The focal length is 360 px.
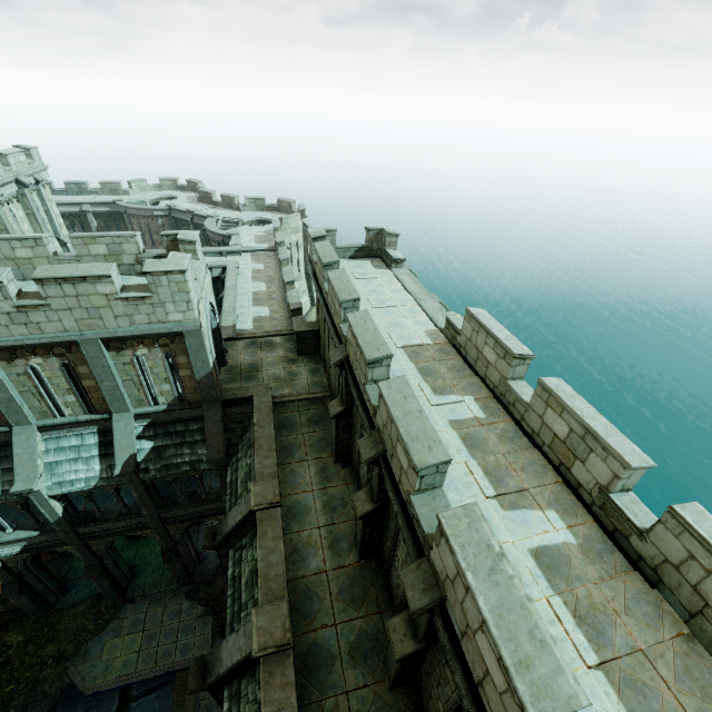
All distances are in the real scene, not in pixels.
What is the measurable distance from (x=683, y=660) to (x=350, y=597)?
693 centimetres

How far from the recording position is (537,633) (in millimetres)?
3959

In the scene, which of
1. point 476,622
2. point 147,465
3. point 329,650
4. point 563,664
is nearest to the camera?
point 563,664

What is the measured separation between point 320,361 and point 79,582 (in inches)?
673

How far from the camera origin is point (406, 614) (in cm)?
691

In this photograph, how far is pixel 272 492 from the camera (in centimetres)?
1101

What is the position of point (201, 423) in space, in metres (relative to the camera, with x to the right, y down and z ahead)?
(-6.34, 2.77, 14.65)

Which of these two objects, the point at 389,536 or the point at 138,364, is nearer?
the point at 389,536

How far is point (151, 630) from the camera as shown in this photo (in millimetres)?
17188

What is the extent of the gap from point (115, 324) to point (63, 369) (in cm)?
275

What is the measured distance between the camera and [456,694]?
19.2 feet

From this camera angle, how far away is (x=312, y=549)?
1052 cm

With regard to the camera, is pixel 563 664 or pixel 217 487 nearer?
pixel 563 664

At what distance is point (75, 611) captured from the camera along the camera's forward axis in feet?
57.1

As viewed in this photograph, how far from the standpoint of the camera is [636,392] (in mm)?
50438

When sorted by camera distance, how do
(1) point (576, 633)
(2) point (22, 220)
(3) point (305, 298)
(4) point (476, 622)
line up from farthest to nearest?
(3) point (305, 298)
(2) point (22, 220)
(1) point (576, 633)
(4) point (476, 622)

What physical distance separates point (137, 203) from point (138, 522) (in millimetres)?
39950

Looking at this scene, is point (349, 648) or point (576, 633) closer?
point (576, 633)

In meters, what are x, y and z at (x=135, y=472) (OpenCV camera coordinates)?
(-8.22, 4.33, 13.26)

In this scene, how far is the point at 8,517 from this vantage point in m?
15.8

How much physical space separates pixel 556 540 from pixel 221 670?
8216 mm

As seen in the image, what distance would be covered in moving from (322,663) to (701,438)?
63100 mm

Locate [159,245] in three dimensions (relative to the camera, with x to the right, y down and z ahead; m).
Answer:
(-23.04, -12.99, 41.78)
